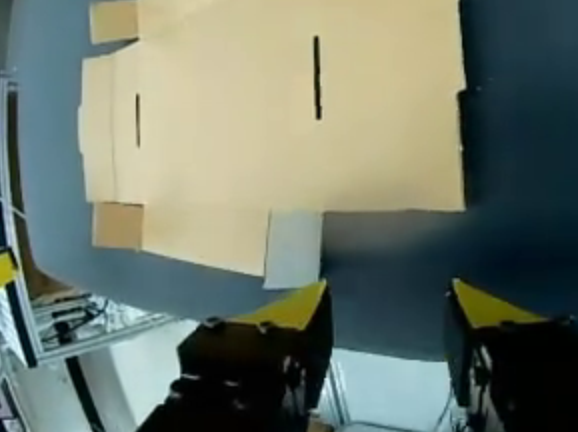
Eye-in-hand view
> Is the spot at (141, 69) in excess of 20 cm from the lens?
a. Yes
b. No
a.
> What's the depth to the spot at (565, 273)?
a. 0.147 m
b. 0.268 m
a.
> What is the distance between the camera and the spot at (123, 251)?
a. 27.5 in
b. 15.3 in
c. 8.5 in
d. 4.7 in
b.
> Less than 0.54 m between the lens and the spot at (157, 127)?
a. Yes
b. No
a.
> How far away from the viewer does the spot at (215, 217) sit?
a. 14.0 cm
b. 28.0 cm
b.
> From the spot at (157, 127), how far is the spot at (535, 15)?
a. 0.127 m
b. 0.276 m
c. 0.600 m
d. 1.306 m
b.
